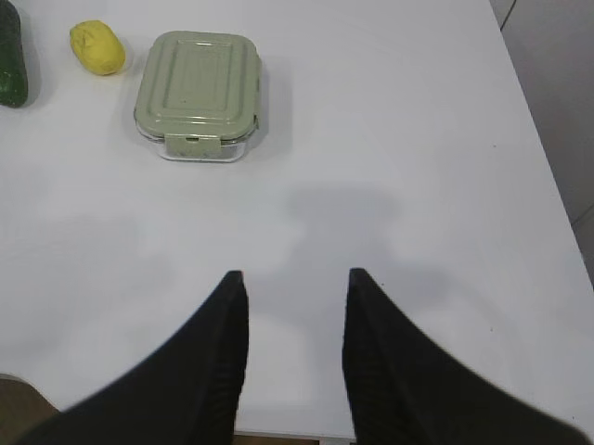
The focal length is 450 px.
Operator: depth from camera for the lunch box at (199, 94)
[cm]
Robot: 40.4 centimetres
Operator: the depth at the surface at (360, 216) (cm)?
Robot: 41.7 centimetres
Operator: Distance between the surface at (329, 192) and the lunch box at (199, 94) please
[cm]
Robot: 14.7 centimetres
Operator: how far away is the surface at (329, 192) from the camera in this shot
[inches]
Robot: 16.9 inches
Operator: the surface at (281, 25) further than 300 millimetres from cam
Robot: Yep
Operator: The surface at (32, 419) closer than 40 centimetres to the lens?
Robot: Yep
